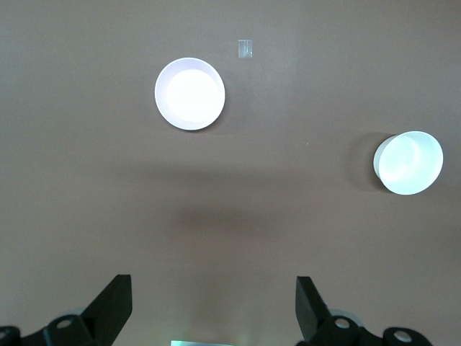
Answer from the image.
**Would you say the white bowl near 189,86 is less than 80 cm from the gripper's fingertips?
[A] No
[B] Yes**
[B]

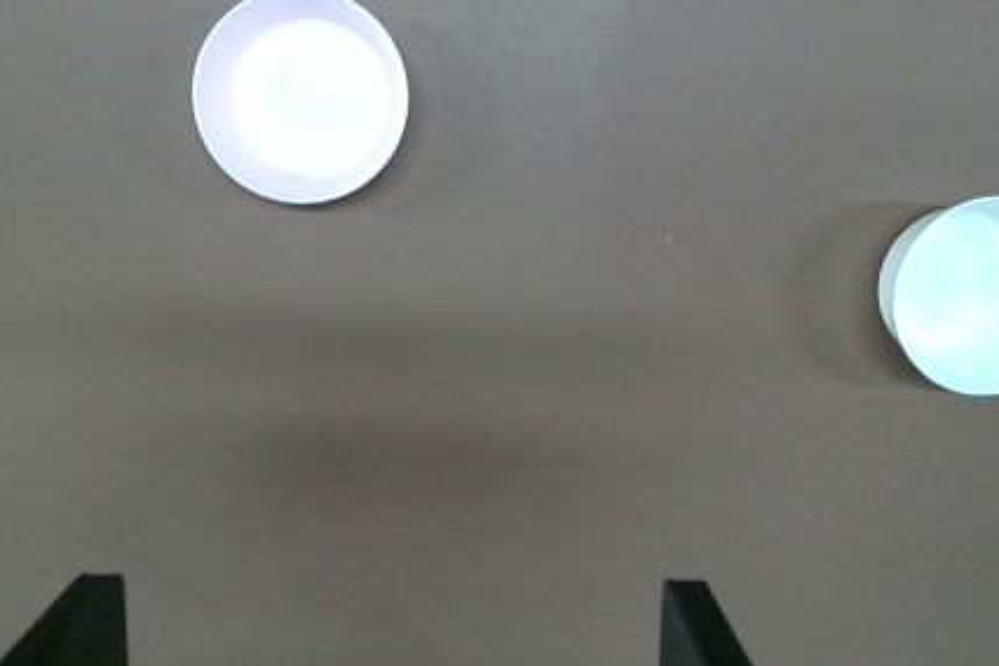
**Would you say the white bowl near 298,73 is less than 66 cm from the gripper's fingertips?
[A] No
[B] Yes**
[B]

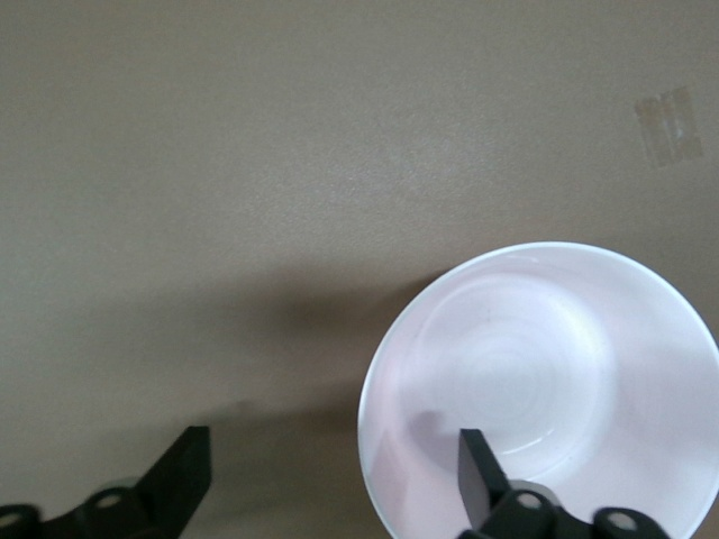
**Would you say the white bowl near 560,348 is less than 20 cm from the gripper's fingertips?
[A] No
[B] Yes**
[B]

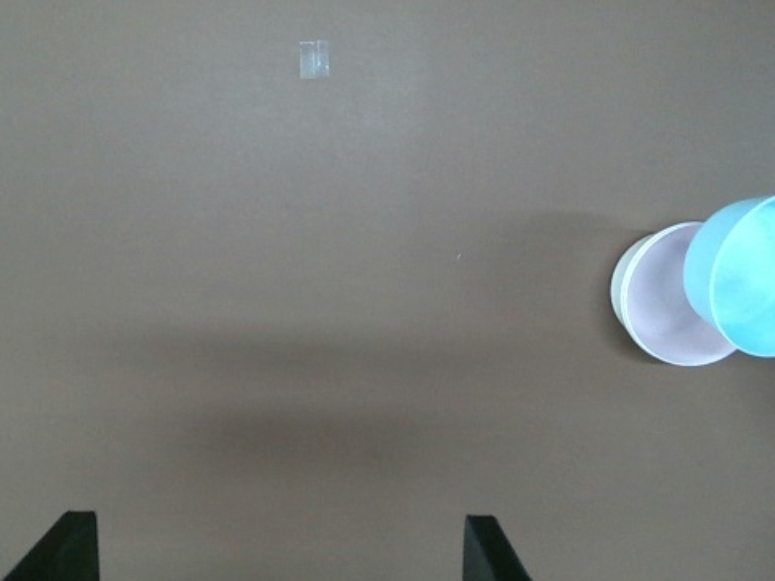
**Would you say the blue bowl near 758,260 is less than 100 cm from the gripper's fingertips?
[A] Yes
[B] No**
[A]

